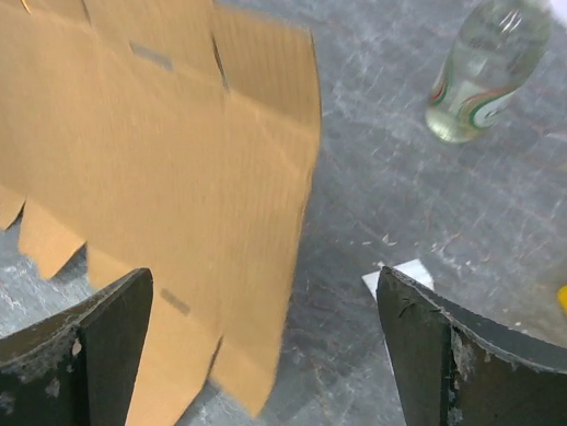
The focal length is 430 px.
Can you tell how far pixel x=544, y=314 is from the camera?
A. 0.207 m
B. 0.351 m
B

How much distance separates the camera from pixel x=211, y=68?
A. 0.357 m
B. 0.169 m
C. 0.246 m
B

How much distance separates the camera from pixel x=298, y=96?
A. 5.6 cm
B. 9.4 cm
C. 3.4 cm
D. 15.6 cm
D

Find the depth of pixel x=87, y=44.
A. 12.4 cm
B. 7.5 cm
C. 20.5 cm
C

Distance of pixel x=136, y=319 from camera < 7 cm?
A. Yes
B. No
B

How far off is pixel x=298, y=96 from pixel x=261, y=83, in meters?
0.016 m.

